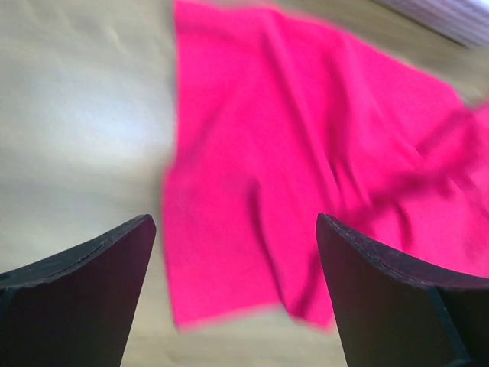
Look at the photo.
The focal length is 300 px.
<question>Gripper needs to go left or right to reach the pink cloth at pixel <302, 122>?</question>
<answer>right</answer>
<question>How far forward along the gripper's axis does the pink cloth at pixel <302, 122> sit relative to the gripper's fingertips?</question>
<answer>14.9 centimeters</answer>
